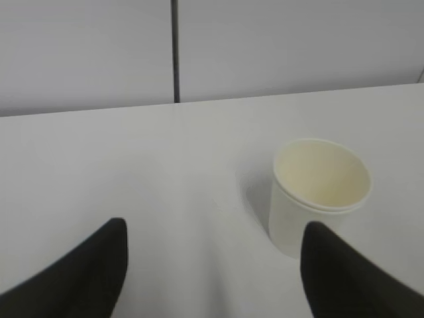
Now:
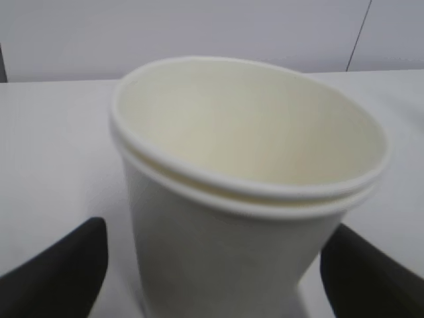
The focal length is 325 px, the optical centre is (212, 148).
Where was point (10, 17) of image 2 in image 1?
[185, 68]
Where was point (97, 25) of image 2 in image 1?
[231, 67]
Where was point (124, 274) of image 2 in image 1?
[261, 221]
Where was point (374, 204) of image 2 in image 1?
[395, 199]
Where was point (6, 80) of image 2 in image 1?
[178, 101]
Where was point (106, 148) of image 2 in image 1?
[242, 154]
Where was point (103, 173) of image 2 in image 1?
[243, 170]
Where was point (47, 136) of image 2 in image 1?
[212, 145]
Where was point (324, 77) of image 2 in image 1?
[395, 89]
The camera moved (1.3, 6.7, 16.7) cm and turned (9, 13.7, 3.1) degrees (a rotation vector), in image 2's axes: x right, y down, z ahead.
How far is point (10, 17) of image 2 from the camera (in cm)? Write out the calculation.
Same point in image 1: (185, 68)
Lens distortion: small
Corrected for the turn = (185, 68) rotated by (-9, -13.7, -3.1) degrees = (102, 122)
Shift in y = 122 - 17 = 105 px
Pixels from centre = 122 - 148 = -26 px
Depth = (focal length * move down - pixels from centre * move ahead) / shift = (325 * 6.7 - (-26) * 16.7) / 105 = (2177.5 - (-434.2)) / 105 = 2611.7 / 105 = 24.9 cm
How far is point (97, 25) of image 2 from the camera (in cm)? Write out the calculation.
Same point in image 1: (231, 67)
Lens distortion: small
Corrected for the turn = (231, 67) rotated by (-9, -13.7, -3.1) degrees = (150, 120)
Shift in y = 120 - 25 = 95 px
Pixels from centre = 120 - 148 = -28 px
Depth = (focal length * move down - pixels from centre * move ahead) / shift = (325 * 6.7 - (-28) * 16.7) / 95 = (2177.5 - (-467.6)) / 95 = 2645.1 / 95 = 27.8 cm
